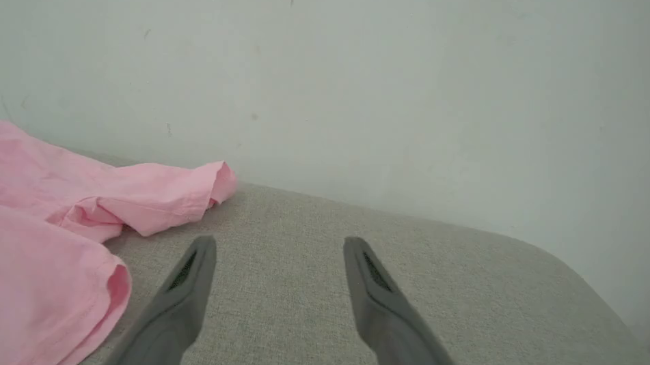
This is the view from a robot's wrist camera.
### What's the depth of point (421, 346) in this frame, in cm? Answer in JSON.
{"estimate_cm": 7.0}

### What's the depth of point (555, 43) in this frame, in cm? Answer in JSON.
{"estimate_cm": 43.8}

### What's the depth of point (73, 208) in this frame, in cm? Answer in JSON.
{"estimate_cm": 21.9}

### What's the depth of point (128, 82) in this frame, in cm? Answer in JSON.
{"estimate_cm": 45.2}

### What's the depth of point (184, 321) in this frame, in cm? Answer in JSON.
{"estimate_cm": 7.6}

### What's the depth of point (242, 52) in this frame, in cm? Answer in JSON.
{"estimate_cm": 43.5}

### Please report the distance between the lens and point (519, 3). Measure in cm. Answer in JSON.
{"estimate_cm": 41.5}

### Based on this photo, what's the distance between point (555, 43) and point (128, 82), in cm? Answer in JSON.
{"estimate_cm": 55.2}

